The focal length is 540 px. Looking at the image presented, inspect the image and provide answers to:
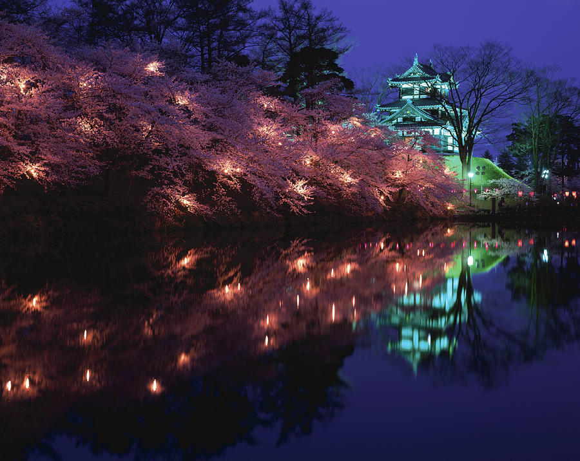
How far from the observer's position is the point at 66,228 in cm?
1897

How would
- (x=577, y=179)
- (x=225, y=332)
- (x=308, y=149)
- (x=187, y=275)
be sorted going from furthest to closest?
(x=577, y=179), (x=308, y=149), (x=187, y=275), (x=225, y=332)

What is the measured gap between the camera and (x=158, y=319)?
6.05 meters

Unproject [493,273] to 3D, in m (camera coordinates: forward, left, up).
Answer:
(10.39, -3.90, -0.82)

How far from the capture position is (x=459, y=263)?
40.3 feet

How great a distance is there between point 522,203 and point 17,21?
4705 cm

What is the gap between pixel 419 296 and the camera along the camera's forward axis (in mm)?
7656

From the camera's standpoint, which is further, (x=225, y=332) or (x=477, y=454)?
(x=225, y=332)

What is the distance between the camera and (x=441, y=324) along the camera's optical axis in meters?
5.90

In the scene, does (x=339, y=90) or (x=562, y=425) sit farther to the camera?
(x=339, y=90)

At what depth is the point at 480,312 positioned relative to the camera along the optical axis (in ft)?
21.6

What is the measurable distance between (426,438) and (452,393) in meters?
0.80

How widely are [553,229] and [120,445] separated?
30.6 m

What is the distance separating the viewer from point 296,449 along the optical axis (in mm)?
2941

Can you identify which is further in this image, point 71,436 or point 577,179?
point 577,179

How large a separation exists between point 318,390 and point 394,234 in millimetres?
20518

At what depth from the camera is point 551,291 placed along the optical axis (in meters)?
8.18

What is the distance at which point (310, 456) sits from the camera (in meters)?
2.84

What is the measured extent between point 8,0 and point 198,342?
36.0m

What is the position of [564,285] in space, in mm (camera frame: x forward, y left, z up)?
(8781, -4443, -893)

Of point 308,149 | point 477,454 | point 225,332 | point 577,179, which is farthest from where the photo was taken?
point 577,179

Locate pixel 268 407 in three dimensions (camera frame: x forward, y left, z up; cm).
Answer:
(353, 14, -115)

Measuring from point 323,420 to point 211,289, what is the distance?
5.08 meters
